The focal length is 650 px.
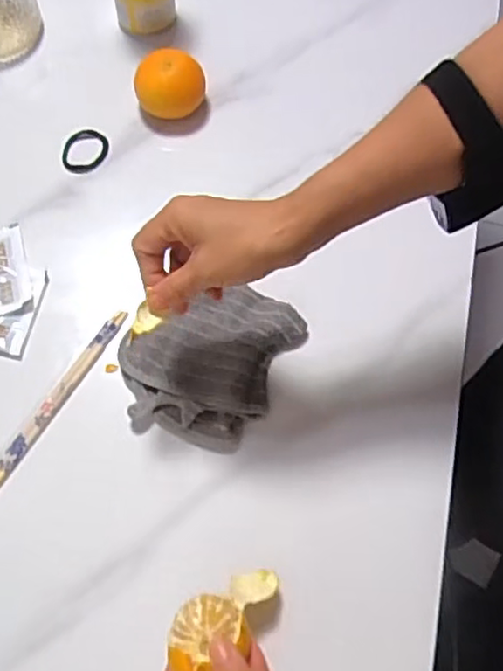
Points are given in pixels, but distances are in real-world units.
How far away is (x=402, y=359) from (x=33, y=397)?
30.1 cm

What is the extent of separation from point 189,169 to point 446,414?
337 mm

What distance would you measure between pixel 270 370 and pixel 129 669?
22.7 cm

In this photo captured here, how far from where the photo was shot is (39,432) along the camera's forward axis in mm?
521

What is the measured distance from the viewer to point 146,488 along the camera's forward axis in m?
0.515

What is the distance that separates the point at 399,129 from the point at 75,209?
0.339 metres

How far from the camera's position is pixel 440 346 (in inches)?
21.92

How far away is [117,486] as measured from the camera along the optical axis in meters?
0.514

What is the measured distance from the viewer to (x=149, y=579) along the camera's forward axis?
496 millimetres

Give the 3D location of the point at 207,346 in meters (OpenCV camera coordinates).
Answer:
(-0.036, 0.007, 0.541)

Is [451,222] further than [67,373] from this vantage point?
No

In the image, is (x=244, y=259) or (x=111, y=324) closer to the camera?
(x=244, y=259)

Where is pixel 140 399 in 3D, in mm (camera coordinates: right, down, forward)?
(-88, 48, 525)

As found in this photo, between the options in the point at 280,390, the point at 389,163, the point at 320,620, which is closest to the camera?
the point at 389,163

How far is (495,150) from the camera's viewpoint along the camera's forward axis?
362 millimetres

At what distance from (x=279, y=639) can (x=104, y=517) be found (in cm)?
14.8

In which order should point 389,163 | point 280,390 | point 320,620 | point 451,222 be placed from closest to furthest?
point 389,163 < point 451,222 < point 320,620 < point 280,390

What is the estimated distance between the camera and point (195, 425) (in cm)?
52.3

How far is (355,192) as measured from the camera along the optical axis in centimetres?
37.0

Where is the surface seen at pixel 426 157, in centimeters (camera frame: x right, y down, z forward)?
(9.9, -10.0, 35.9)

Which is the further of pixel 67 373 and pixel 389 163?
pixel 67 373

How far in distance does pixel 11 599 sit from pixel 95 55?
53.3 cm

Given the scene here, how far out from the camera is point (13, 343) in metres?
0.543
